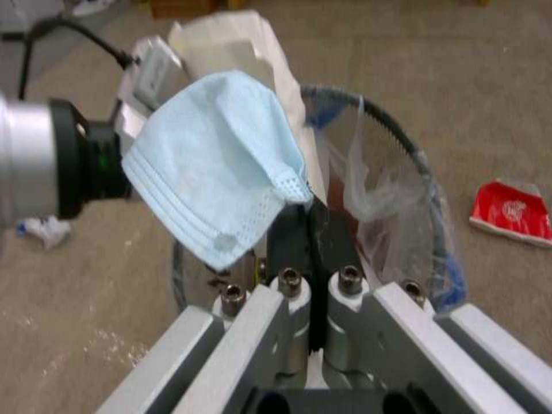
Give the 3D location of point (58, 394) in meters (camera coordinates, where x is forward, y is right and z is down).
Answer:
(0.568, -0.448, 0.288)

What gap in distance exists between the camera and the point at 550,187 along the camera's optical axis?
0.72 m

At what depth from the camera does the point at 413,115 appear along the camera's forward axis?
3.152 feet

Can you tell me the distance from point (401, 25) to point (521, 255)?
1049 millimetres

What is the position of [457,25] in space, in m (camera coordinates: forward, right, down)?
(1.279, 0.837, -0.632)

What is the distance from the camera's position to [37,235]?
0.82m

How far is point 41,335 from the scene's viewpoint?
0.65 metres

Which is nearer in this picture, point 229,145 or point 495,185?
point 229,145

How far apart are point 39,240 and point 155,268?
41.5 centimetres

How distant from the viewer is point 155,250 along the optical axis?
0.75 m

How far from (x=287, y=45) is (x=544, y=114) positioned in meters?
1.01

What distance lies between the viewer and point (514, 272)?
61.2cm

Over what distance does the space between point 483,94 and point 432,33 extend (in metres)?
0.42

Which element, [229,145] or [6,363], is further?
[6,363]

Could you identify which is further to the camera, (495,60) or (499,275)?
(495,60)

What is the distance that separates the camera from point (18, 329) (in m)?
0.67

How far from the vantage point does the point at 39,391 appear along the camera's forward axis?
57.5 centimetres

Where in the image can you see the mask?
(221,167)
